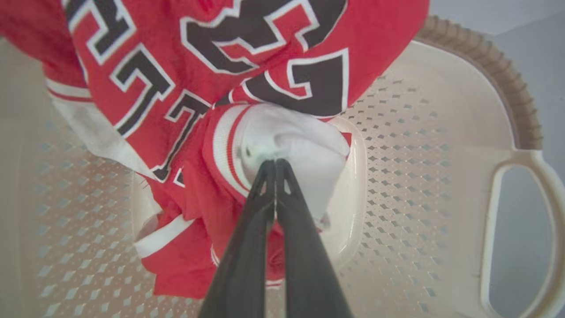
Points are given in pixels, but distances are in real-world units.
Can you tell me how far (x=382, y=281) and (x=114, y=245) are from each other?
0.26m

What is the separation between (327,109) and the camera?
0.432ft

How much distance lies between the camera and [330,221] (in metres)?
0.27

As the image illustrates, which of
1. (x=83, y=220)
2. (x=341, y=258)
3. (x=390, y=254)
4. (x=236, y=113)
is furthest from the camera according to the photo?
(x=341, y=258)

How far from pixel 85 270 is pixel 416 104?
0.928 ft

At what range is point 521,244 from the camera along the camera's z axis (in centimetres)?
31.4

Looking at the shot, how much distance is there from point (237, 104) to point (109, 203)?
0.505 feet

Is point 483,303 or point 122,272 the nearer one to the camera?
point 483,303

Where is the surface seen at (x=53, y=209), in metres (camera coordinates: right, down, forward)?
(-0.151, 0.037, 0.138)

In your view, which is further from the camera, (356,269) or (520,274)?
(520,274)

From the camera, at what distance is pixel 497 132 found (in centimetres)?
12.9

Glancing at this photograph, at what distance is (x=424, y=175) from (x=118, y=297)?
282 millimetres

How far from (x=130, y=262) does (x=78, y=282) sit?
49 millimetres

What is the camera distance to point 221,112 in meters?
0.14

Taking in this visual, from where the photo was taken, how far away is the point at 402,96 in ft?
0.52

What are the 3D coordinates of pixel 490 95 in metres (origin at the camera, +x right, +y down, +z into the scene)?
(0.123, -0.035, 0.122)

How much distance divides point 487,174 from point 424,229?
7.0 centimetres

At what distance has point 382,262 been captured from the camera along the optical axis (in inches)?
8.74

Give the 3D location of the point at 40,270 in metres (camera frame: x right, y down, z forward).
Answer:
(-0.156, 0.076, 0.131)

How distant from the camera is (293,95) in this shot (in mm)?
127

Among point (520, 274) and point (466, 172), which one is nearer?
point (466, 172)

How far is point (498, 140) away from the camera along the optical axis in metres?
0.13

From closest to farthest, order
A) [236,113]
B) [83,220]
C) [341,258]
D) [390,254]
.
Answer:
[236,113], [83,220], [390,254], [341,258]
